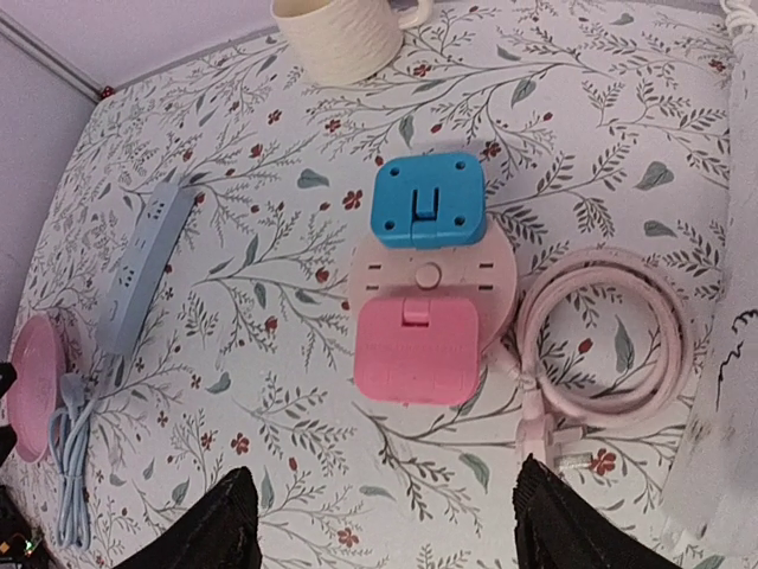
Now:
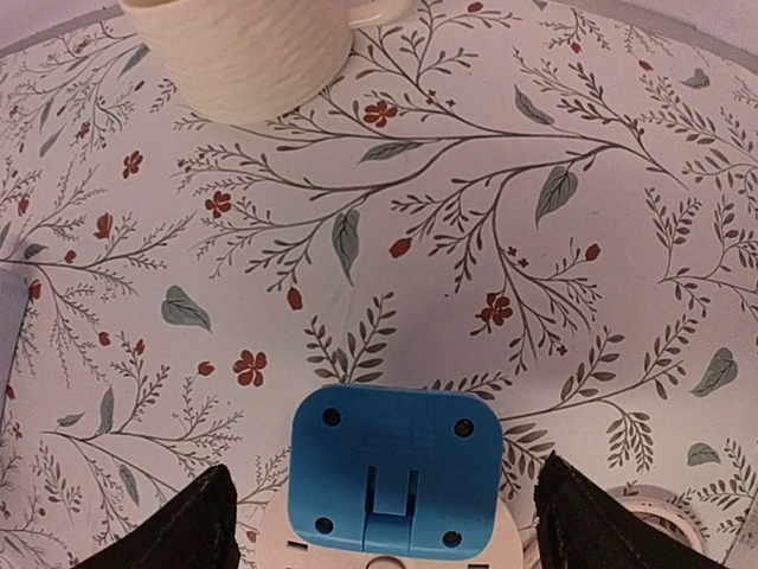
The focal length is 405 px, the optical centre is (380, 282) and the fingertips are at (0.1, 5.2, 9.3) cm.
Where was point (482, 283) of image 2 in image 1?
[482, 138]
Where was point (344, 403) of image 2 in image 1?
[400, 165]
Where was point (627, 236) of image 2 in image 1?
[570, 106]
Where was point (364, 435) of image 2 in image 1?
[411, 176]
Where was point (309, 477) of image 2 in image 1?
[383, 200]
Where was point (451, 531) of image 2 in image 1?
[459, 215]
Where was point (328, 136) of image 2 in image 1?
[394, 85]
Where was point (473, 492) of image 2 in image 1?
[468, 194]
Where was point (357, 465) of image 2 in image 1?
[407, 190]
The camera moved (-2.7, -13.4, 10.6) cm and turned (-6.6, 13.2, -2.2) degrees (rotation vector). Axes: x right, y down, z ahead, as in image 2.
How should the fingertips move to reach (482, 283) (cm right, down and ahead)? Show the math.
In image 1: (482, 138)
Lens distortion: too large to triangulate
Estimated depth ≈ 16.3 cm
Right of the camera = (x - centre x) * depth / focal length = (482 - 380) * 16.3 / 405 = 4.1 cm
Down from the camera = (y - centre y) * depth / focal length = (283 - 282) * 16.3 / 405 = 0.0 cm
Offset = (right, down, depth) - fingertips = (4.1, 0.0, 16.3) - (0.1, 5.2, 9.3) = (4.0, -5.2, 7.0) cm
Between the fingers? no
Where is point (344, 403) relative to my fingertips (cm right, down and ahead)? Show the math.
In image 1: (400, 165)
Lens distortion: small
Corrected for the turn = (400, 165) rotated by (6.6, -13.2, 2.2) degrees = (310, 109)
Shift in y = 109 - 403 = -294 px
Pixels from centre = 109 - 282 = -173 px
Depth = (focal length * move down - pixels from centre * move ahead) / shift = (405 * (-13.4) - (-173) * 10.6) / (-294) = (-5427 - (-1833.8)) / (-294) = -3593.2 / (-294) = 12.2 cm
Right of the camera ≈ -1.1 cm
Down from the camera ≈ 3.8 cm
Offset = (right, down, depth) - fingertips = (-1.1, 3.8, 12.2) - (0.1, 5.2, 9.3) = (-1.2, -1.4, 2.9) cm
Between the fingers? no
